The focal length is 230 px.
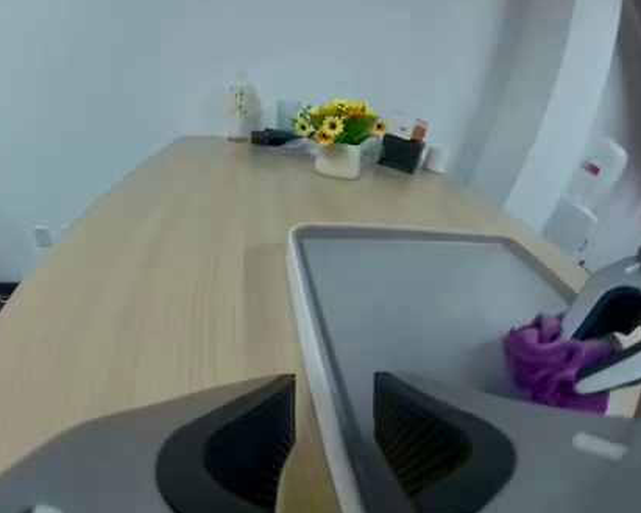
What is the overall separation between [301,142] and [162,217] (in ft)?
1.534

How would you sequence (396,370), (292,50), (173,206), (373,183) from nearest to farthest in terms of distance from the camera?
(396,370), (173,206), (373,183), (292,50)

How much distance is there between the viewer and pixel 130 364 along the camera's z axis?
12.5cm

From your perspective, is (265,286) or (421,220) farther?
(421,220)

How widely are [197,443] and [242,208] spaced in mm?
311

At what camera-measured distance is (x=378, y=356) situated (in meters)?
0.149

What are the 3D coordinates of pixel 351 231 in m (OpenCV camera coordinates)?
(0.036, -0.029, 0.266)

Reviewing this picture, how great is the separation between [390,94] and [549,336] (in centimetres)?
92.9

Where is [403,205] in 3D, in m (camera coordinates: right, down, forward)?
(0.163, -0.104, 0.446)

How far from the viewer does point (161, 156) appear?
1.626 feet

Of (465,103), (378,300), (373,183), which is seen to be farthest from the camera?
(465,103)

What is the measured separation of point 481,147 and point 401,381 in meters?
1.326

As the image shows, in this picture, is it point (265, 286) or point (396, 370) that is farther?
point (265, 286)

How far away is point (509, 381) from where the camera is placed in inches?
5.45

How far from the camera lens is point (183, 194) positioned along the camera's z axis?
0.337 meters

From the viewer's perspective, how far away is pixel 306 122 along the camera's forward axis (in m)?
0.458

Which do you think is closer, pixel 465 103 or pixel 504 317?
pixel 504 317

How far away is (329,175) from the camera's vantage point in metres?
0.511

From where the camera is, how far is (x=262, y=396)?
7.7 centimetres

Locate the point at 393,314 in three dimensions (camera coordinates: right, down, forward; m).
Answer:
(0.060, 0.048, 0.184)

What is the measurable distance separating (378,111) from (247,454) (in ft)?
3.228

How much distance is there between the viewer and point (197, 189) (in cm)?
35.7

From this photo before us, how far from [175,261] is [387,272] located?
21.1 centimetres
